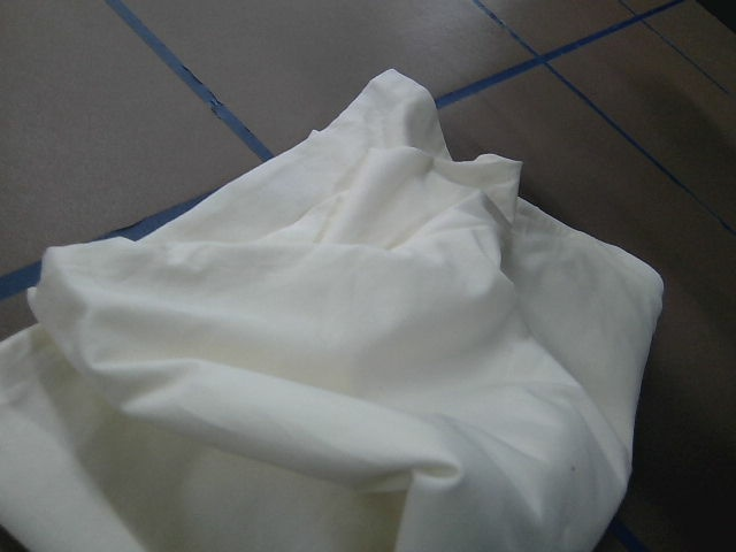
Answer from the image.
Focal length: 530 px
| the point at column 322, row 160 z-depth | 30.6 centimetres |
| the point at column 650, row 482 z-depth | 29.8 centimetres |
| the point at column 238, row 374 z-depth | 18.4 centimetres |
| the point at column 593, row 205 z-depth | 44.6 centimetres |
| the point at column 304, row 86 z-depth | 37.0 centimetres |
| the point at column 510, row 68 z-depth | 52.9 centimetres |
